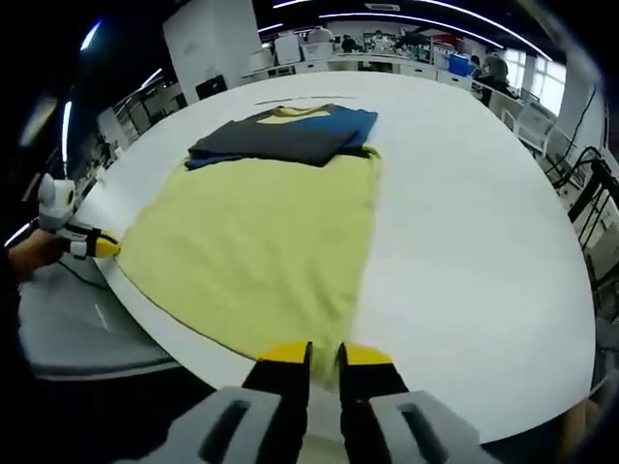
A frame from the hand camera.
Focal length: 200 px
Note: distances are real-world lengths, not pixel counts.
Q1. Please compute the straight-line distance between the spot at pixel (x=339, y=305) and the spot at pixel (x=231, y=177).
A1. That's roughly 21.4 cm.

Q2. Which is more close to camera, the spot at pixel (x=282, y=365) or the spot at pixel (x=292, y=157)?
A2. The spot at pixel (x=282, y=365) sits closer.

Q3. Next, the distance between the spot at pixel (x=421, y=157) and the spot at pixel (x=282, y=365).
A3. That's roughly 26.2 cm.

Q4. Tell me the depth offset from the spot at pixel (x=339, y=305) to the spot at pixel (x=426, y=174).
A4. Approximately 6.8 cm.

Q5. Could you work out the distance between the spot at pixel (x=259, y=261) and the spot at pixel (x=292, y=157)?
A5. Approximately 14.8 cm.

Q6. Range to the spot at pixel (x=231, y=177)?
A6. Close to 23.9 cm.

Q7. Is the spot at pixel (x=421, y=157) further away from the camera than the spot at pixel (x=259, y=261)?
A7. yes

